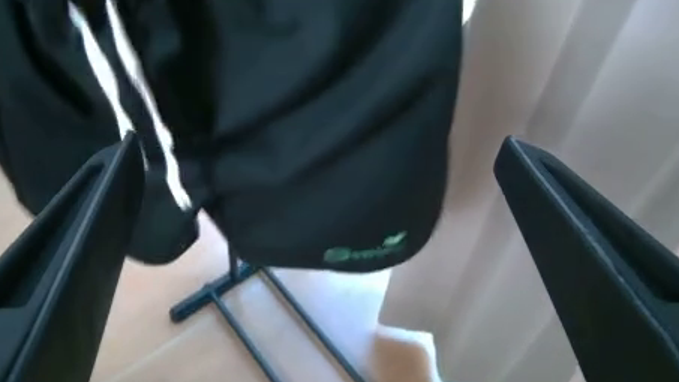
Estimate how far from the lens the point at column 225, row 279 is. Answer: About 130.3 cm
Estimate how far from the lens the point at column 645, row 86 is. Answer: About 53.3 cm
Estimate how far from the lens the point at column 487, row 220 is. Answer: About 80.0 cm
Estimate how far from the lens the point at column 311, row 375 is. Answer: About 118.9 cm
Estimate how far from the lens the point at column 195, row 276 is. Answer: About 133.5 cm
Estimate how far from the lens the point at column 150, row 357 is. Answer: About 117.2 cm
